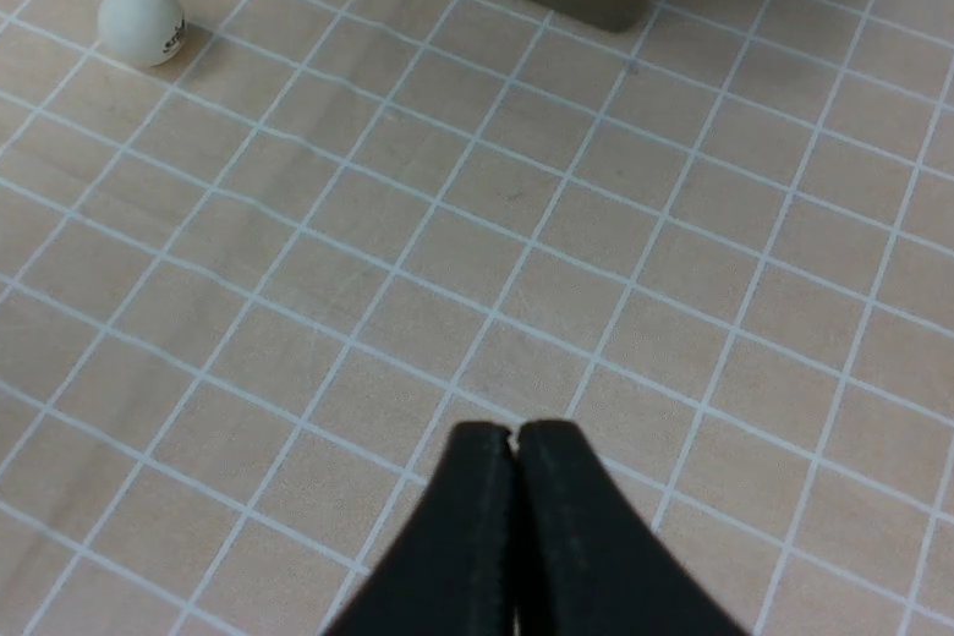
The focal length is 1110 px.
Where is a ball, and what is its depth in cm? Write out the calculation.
Position in the image: (141, 22)
Opposite edges: (98, 32), (183, 15)
Size in the image = sqrt((183 - 98)^2 + (32 - 15)^2) = 87 px
Actual size: about 4.0 cm
Depth = focal length * actual size / size in the image = 1110 * 4.0 / 87 = 51.0 cm
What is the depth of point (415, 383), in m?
0.461
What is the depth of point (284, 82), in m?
0.542
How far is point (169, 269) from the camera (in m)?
0.487
